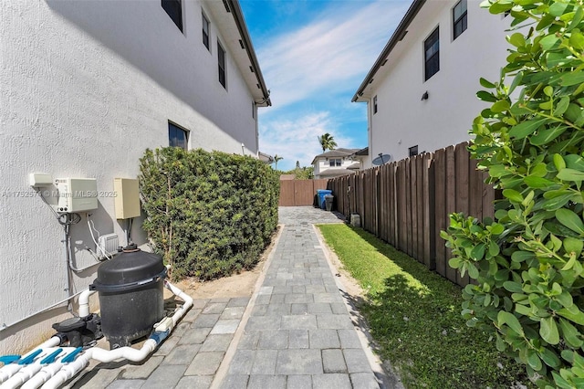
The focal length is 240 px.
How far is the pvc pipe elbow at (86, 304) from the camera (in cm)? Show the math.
Opposite edges: (88, 288), (80, 317)
Physical span: about 34.3 cm
Apparent span = sqrt((88 - 80)^2 + (317 - 288)^2) = 30 px
Depth = focal length * physical span / apparent span = 240 * 34.3 / 30 = 274.4 cm
